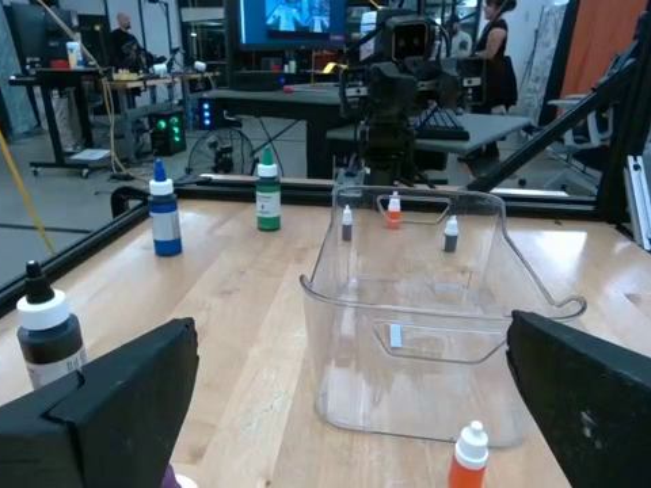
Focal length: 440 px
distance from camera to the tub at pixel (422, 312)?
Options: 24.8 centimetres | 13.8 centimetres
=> 24.8 centimetres
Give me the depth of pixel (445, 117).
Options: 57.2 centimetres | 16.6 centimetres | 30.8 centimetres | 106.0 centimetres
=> 106.0 centimetres
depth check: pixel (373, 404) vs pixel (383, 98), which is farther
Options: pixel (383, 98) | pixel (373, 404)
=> pixel (383, 98)
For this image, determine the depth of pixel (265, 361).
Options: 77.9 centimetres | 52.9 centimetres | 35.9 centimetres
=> 35.9 centimetres
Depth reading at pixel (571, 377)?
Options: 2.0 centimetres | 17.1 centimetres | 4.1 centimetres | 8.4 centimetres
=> 8.4 centimetres
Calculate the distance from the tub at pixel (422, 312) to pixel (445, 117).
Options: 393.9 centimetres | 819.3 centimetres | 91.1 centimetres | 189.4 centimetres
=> 91.1 centimetres
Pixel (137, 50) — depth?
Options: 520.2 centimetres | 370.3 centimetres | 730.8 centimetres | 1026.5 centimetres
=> 370.3 centimetres
